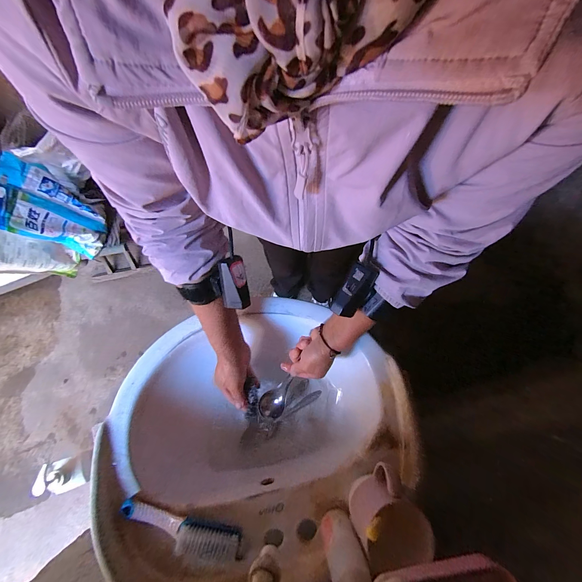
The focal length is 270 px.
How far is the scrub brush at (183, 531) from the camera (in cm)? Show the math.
Edge pixels: (121, 512), (240, 544)
Real size across the view ~ 17.1 cm
Apparent size = sqrt((240 - 121)**2 + (544 - 512)**2) = 123 px
Depth = focal length * real size / apparent size = 270 * 17.1 / 123 = 37.5 cm
